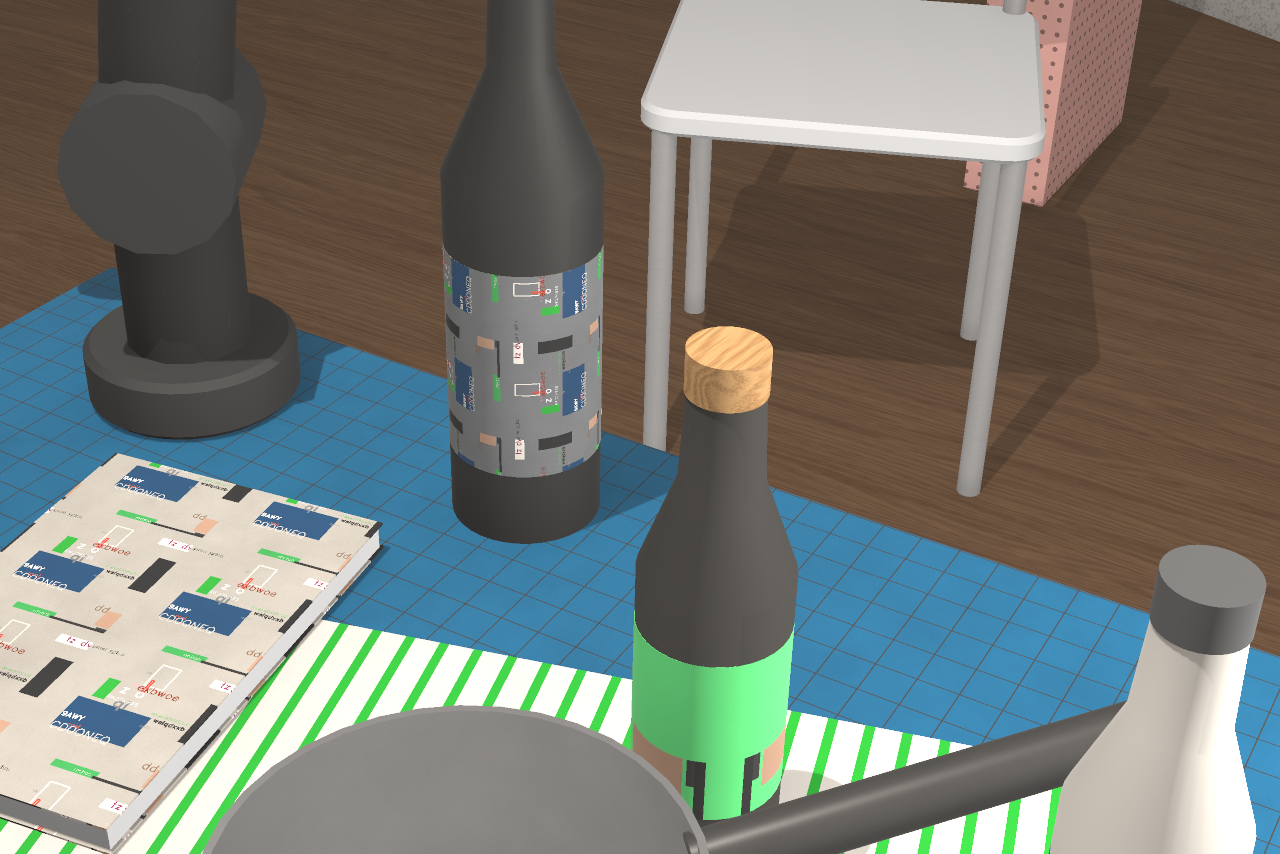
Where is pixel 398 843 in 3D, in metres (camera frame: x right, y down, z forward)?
(-0.091, 0.158, 0.716)

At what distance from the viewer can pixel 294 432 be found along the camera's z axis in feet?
3.358

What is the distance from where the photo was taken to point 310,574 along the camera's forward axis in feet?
2.917

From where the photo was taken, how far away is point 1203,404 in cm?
243.9

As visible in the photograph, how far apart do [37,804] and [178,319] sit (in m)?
0.319

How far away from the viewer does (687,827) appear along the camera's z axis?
2.120 feet

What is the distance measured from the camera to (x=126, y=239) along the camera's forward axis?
37.69 inches

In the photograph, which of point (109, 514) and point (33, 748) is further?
point (109, 514)

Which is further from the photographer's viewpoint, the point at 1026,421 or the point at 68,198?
the point at 1026,421

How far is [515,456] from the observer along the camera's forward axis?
914 mm

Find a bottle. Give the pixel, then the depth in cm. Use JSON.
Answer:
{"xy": [717, 594], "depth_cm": 66.8}

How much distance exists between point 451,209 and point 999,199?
1286 mm

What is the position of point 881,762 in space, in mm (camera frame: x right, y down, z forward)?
(104, 144, 811)

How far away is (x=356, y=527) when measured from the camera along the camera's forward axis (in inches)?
36.30

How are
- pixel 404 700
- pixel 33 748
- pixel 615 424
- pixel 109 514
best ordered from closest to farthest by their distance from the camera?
1. pixel 33 748
2. pixel 404 700
3. pixel 109 514
4. pixel 615 424

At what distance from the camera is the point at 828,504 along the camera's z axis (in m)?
2.228

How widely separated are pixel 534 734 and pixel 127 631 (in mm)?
250

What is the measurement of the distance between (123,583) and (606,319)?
173.7 cm
